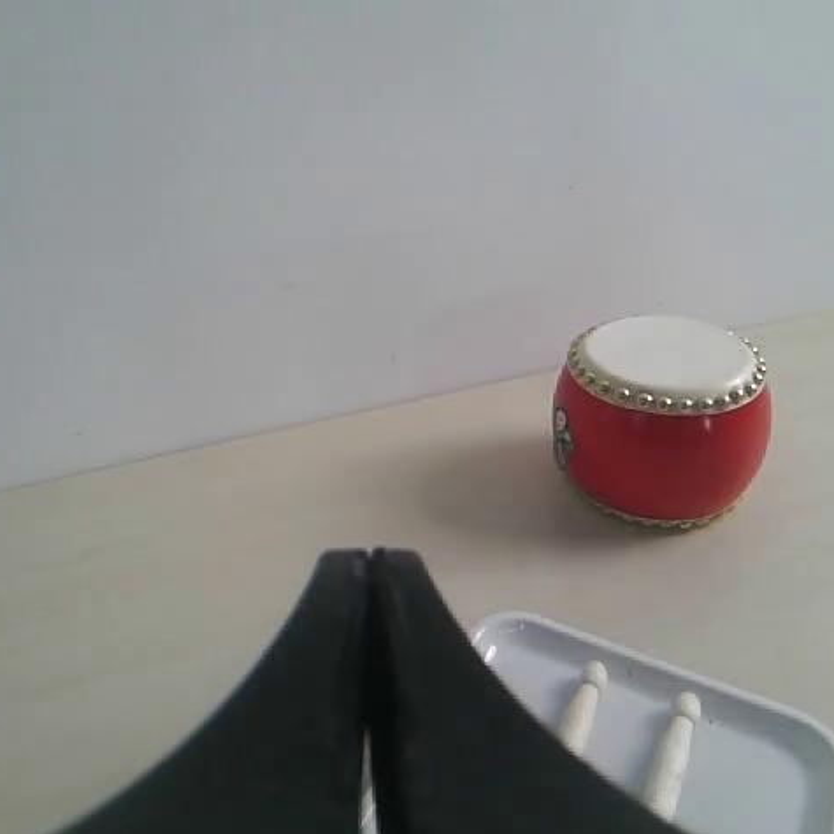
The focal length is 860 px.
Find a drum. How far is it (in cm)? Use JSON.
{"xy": [662, 395], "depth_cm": 53.4}
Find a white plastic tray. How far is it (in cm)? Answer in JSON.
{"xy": [771, 776], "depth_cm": 41.5}
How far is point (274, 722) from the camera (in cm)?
7.5
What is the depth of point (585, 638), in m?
0.486
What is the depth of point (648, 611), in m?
0.515
